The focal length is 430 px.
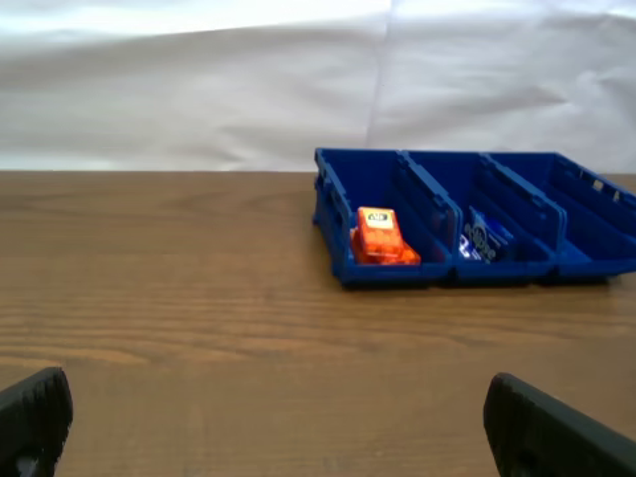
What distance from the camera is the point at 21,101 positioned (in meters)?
0.497

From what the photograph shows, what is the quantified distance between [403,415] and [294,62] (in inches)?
16.59

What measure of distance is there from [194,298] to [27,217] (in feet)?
0.793

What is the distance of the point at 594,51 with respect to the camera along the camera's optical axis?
1.992 ft

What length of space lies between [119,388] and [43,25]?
1.427 feet

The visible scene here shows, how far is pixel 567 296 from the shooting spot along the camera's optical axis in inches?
17.53

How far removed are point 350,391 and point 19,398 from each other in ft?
0.841

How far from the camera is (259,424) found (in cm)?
27.4

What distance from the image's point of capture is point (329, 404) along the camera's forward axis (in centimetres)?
29.5

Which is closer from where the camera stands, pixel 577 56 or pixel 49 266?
pixel 49 266

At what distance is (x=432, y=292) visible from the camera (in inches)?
16.63

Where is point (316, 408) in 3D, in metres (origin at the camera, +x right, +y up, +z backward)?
(-0.002, -0.115, -0.291)

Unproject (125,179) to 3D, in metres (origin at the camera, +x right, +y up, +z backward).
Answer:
(-0.258, 0.079, -0.549)

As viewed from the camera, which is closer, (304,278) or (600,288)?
(304,278)

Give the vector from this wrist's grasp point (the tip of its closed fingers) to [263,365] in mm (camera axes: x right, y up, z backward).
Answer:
(-31, -58, -221)

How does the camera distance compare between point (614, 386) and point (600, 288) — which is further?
point (600, 288)

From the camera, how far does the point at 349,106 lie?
1.890 feet

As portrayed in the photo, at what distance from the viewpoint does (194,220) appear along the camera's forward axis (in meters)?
0.483

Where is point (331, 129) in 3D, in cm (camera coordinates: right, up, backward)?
(1.7, 14.8, -58.9)

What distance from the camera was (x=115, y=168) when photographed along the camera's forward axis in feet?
1.842

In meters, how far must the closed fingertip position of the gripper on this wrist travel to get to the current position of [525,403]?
0.051

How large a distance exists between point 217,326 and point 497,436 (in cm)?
28.2

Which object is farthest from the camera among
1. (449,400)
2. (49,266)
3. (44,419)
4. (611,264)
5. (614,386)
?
(611,264)

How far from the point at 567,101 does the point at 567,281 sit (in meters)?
0.305

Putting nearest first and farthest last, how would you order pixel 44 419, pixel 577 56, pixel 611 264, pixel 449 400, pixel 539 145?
pixel 44 419 < pixel 449 400 < pixel 611 264 < pixel 577 56 < pixel 539 145

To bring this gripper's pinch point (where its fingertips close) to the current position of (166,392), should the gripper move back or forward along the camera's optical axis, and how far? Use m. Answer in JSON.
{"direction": "forward", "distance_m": 0.188}

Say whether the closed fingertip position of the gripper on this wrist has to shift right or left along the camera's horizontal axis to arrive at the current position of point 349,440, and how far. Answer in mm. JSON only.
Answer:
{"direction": "right", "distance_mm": 30}
